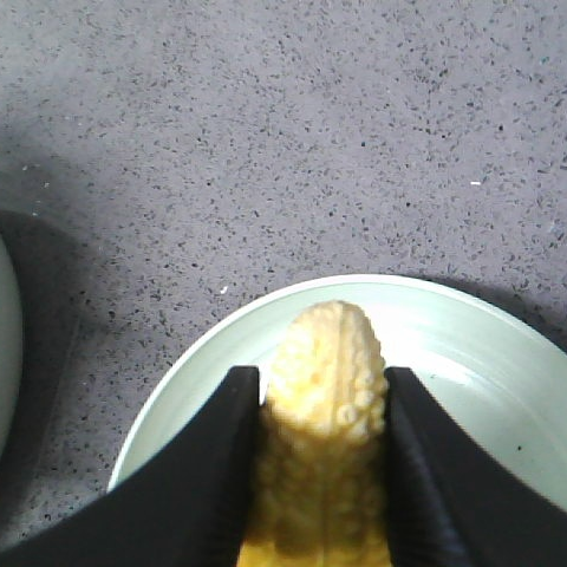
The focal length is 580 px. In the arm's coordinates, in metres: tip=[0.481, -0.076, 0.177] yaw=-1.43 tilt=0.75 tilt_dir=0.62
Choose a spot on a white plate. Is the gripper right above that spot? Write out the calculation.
White plate: at (503, 380)
Going straight down, the gripper lands at: (323, 409)
Gap right in the image ~ 0.028 m
Gap up in the image ~ 0.013 m
Image right, in the arm's axes = (cos(yaw), sin(yaw)) = (cos(-1.43), sin(-1.43)) = (0.140, -0.990)
Image up, in the arm's axes = (-sin(yaw), cos(yaw)) = (0.990, 0.140)
Move = gap right * image right + gap up * image up = 0.028 * (0.140, -0.990) + 0.013 * (0.990, 0.140) = (0.017, -0.026) m
Goal = tip + move = (0.481, -0.076) + (0.017, -0.026) = (0.498, -0.102) m
Distance to move = sqrt(0.017**2 + (-0.026)**2) = 0.031 m
Lined up (within 0.02 m)? 0.031 >= 0.02, so no
